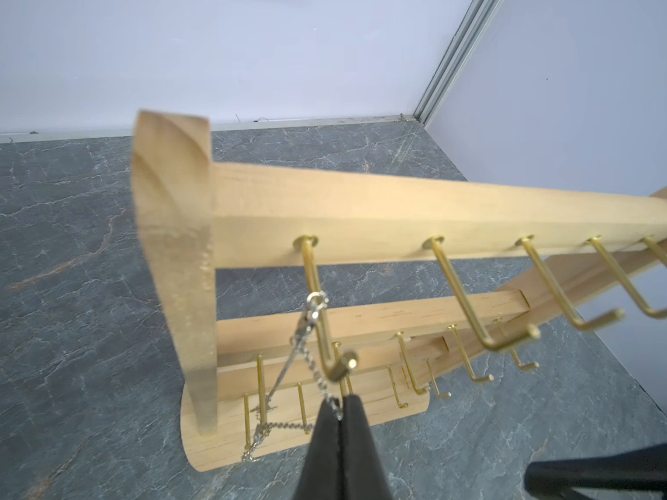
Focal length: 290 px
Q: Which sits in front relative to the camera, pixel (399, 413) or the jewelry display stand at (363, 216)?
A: The jewelry display stand at (363, 216) is nearer the lens.
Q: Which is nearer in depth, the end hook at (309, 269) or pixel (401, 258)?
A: The end hook at (309, 269), by the look of it.
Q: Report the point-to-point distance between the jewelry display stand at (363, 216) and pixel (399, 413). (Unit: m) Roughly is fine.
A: Around 0.30 metres, point to point.
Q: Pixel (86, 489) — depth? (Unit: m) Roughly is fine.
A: Depth: 0.22 metres.
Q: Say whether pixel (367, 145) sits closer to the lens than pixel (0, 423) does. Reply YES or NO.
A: NO
